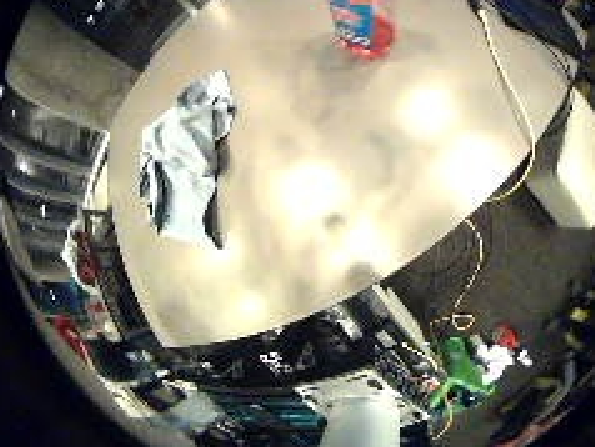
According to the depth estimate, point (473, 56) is 13.0 cm from the camera.
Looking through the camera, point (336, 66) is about 22.8 cm away.
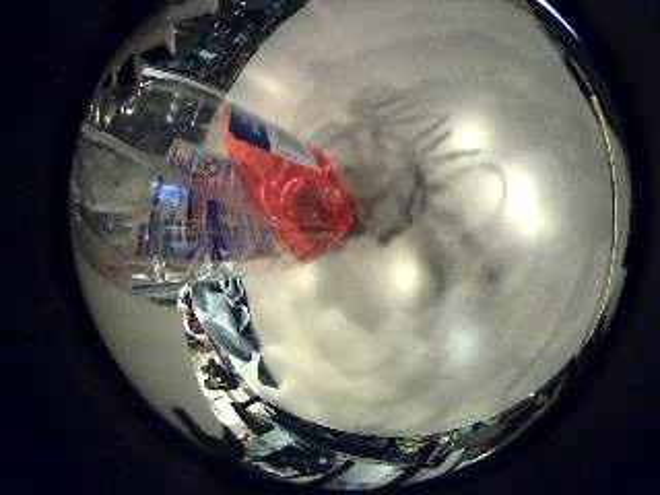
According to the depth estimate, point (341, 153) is 12.9 cm from the camera.
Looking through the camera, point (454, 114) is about 8.7 cm away.
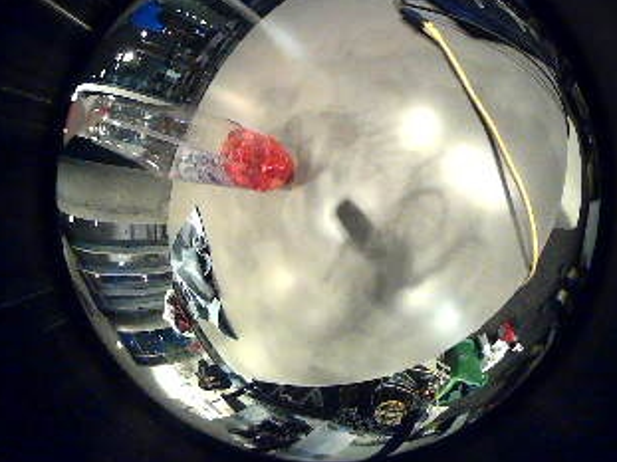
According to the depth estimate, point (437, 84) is 5.9 cm from the camera.
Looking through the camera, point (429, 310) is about 10.5 cm away.
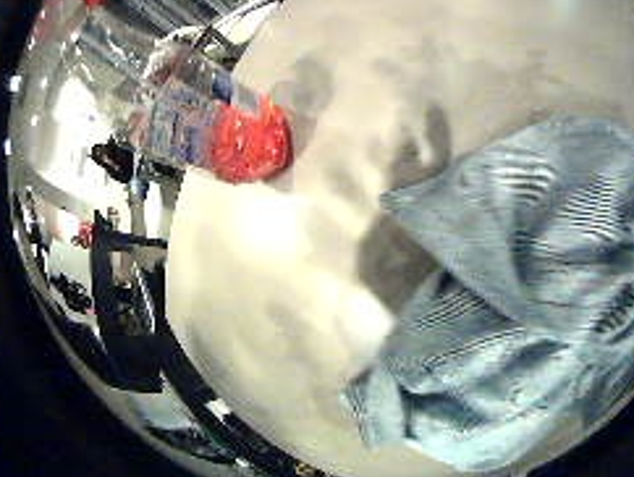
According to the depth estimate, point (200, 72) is 8.9 cm from the camera.
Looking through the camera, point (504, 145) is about 6.5 cm away.
